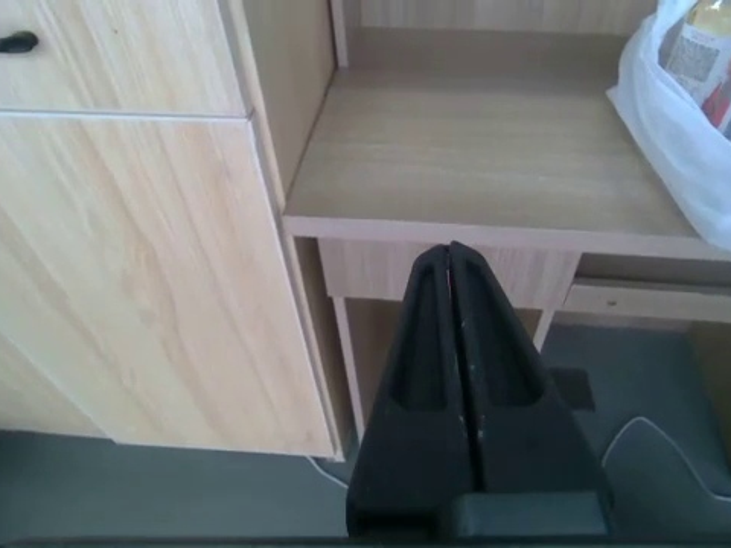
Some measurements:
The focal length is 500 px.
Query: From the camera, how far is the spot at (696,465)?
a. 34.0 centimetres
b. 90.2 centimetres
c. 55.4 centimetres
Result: b.
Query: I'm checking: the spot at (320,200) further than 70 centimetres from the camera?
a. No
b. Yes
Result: a.
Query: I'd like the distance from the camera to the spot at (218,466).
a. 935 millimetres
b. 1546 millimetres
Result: a.
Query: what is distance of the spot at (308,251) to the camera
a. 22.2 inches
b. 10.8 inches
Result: a.
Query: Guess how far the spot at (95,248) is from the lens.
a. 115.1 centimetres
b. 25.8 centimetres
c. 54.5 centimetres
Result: c.
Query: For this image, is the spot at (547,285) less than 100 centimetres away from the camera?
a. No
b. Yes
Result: b.
